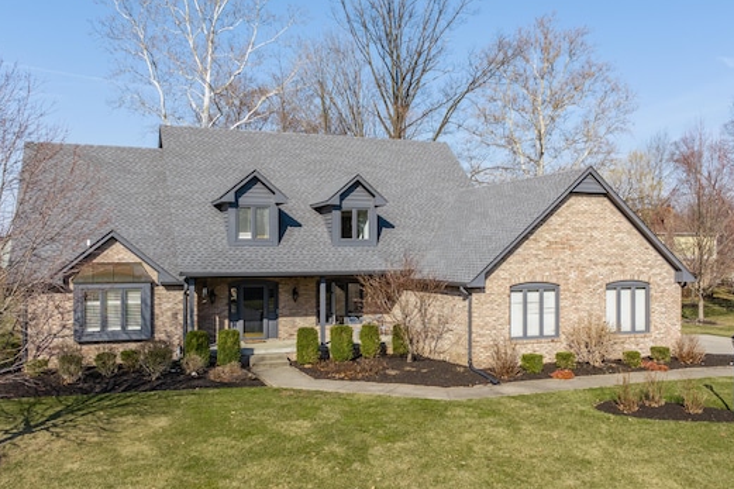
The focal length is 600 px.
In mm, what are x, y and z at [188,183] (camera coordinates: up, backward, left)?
(2277, -22669, 6749)

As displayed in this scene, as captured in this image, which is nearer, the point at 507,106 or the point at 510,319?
the point at 510,319

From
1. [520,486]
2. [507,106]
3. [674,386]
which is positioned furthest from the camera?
[507,106]

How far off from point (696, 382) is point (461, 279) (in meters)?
7.05

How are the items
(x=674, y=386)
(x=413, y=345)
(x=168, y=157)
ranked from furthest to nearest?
(x=168, y=157) → (x=413, y=345) → (x=674, y=386)

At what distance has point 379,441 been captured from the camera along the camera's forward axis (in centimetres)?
1145

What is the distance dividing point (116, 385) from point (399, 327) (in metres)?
8.66

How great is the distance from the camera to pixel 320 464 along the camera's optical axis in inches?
408

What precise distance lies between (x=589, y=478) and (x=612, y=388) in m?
6.56

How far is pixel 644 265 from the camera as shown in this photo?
20.1 m

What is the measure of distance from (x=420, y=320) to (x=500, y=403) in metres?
6.06

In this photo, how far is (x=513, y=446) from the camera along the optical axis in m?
11.3

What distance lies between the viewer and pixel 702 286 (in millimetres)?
34159

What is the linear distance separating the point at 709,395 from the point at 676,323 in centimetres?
577

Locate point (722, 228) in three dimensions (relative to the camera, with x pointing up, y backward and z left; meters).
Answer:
(0.89, -34.78, -20.56)

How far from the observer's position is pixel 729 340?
25.6 metres

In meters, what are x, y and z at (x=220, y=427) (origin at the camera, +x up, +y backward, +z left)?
(-3.79, -12.29, 3.03)

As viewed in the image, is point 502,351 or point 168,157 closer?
point 502,351

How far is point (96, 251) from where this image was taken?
18865 millimetres

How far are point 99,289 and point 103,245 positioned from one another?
4.72 feet

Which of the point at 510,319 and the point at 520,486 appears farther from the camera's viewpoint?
the point at 510,319

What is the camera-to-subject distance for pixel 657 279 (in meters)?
20.3

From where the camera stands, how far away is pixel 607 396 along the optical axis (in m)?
14.9
